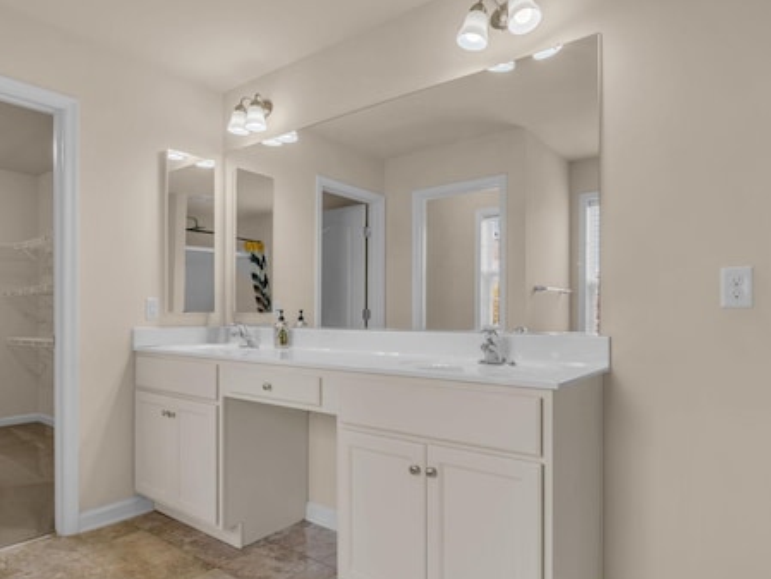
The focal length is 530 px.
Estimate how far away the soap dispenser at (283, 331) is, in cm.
269.5
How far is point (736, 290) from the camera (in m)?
1.531
